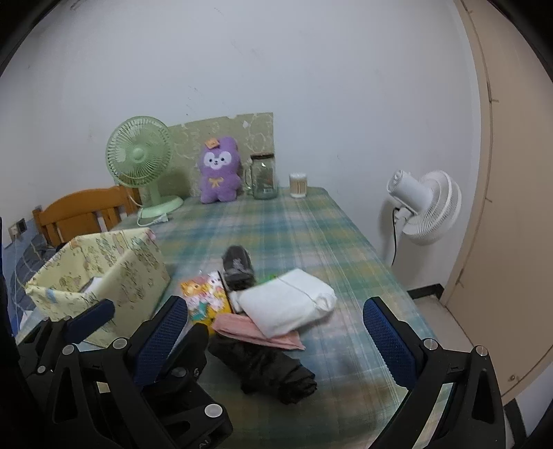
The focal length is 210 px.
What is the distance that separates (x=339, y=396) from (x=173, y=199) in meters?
0.732

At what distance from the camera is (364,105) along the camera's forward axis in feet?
2.044

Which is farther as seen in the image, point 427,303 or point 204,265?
point 427,303

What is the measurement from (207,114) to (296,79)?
0.333m

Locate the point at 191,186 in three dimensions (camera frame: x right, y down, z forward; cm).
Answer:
(-31.5, -19.4, 74.9)

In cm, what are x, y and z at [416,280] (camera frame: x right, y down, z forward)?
(84.4, 25.5, 104.2)

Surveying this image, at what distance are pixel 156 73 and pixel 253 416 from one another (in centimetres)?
95.6

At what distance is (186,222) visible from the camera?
54.4 cm

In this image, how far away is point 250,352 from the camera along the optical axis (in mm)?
176

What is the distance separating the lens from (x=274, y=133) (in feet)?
2.217

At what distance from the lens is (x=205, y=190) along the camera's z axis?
65.2cm

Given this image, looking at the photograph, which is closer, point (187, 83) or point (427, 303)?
point (187, 83)

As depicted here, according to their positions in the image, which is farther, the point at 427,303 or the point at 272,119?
the point at 427,303

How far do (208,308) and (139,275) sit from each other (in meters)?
0.103

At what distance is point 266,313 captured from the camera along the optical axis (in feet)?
0.659

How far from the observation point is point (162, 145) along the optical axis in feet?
1.701

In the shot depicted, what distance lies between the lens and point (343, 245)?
39.2 centimetres
